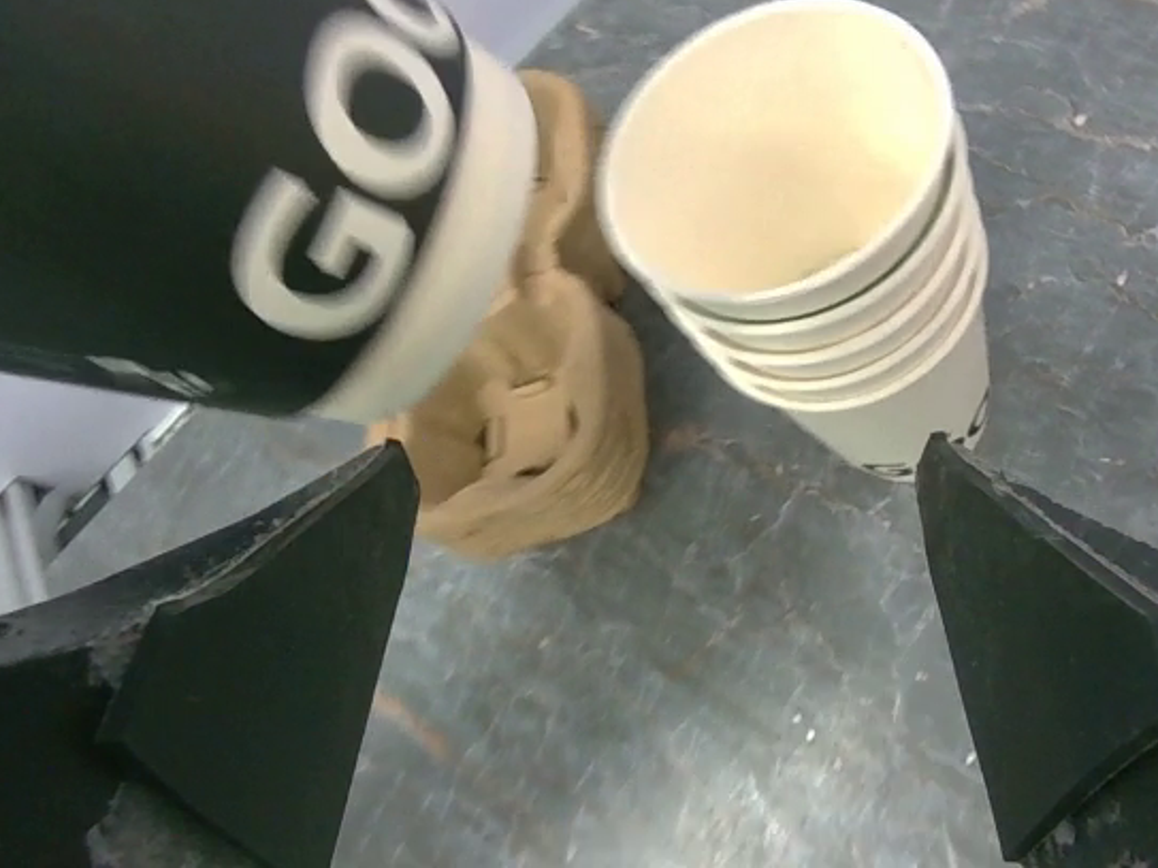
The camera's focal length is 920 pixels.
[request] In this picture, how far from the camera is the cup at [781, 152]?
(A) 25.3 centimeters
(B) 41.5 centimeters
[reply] A
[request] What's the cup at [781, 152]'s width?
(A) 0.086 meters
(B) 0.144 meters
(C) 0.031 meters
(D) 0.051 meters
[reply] A
